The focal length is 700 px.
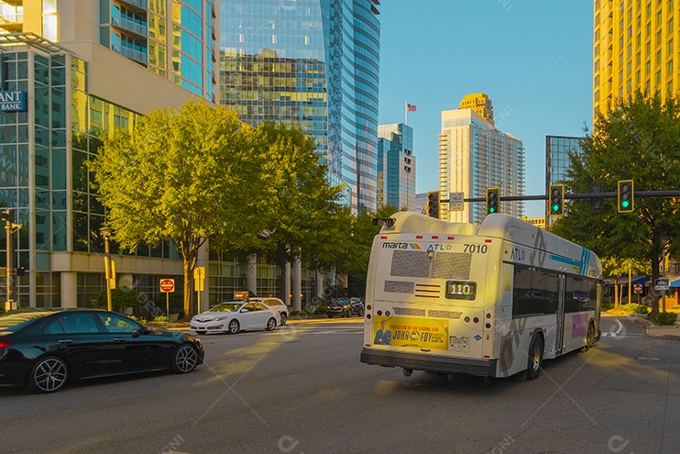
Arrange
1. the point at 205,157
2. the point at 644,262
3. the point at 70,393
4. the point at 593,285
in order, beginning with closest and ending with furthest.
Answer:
the point at 70,393 < the point at 593,285 < the point at 205,157 < the point at 644,262

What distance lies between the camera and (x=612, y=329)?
33.5 m

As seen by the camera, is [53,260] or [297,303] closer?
[53,260]

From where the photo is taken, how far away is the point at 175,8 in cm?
6098

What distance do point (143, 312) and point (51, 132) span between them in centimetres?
1237

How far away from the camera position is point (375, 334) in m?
13.0

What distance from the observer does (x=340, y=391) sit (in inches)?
484

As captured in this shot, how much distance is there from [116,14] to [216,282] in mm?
22892

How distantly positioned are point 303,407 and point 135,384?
14.0 feet

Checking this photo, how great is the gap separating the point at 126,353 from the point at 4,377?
7.58 ft

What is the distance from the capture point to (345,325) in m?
38.0

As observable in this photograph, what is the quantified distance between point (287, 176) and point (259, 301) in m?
13.7

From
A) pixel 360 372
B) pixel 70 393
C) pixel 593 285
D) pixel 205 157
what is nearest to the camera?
pixel 70 393

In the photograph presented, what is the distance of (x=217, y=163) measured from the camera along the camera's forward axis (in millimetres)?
36865

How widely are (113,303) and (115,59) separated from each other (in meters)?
17.7

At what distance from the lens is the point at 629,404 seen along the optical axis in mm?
11023

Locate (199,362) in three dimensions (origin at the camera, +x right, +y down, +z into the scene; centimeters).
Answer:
(-302, 294, 1538)

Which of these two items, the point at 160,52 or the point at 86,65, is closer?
the point at 86,65

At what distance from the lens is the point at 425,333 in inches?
491

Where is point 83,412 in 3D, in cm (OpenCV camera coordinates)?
(-370, 269, 1045)

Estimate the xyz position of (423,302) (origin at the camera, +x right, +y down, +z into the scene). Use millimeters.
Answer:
(1532, 1368, 12582)

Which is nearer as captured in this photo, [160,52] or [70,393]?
[70,393]

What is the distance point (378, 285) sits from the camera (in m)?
13.1
